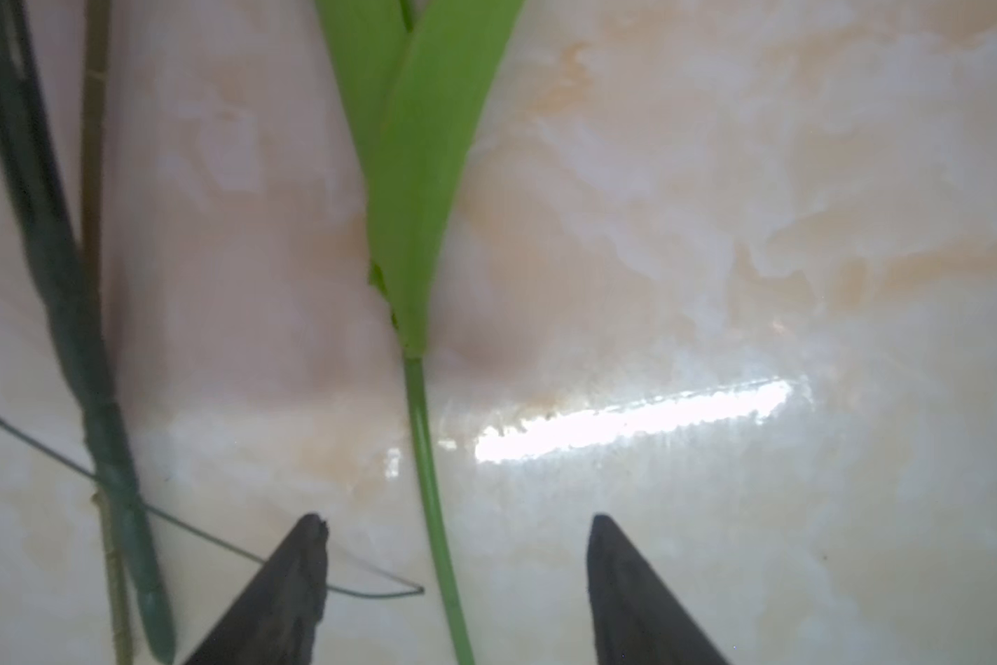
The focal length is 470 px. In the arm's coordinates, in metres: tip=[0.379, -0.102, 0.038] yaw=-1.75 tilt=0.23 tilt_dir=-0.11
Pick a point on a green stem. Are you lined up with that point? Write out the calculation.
Green stem: pixel (416, 398)
Spot straight below the gripper: (449, 452)
Error right in the picture ≈ -0.009 m
Error up in the picture ≈ 0.016 m
Picture right, in the arm's axes = (cos(yaw), sin(yaw)) = (cos(-1.75), sin(-1.75)) = (-0.178, -0.984)
Picture up, in the arm's axes = (-sin(yaw), cos(yaw)) = (0.984, -0.178)
Move = error right * picture right + error up * picture up = -0.009 * (-0.178, -0.984) + 0.016 * (0.984, -0.178) = (0.017, 0.006) m
New position = tip + move = (0.379, -0.102) + (0.017, 0.006) = (0.396, -0.096) m
Length of the move = sqrt(0.017^2 + 0.006^2) = 0.018 m
Lined up (within 0.02 m)? 0.018 < 0.02, so yes
